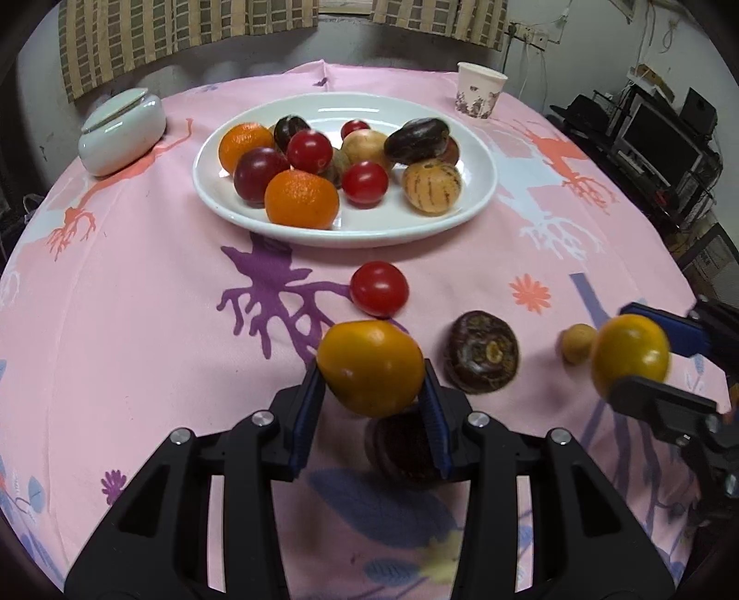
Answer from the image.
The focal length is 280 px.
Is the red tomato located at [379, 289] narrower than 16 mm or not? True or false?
False.
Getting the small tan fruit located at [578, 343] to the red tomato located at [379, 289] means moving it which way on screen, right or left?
left
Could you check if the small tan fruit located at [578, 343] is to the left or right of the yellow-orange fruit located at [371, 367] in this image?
right
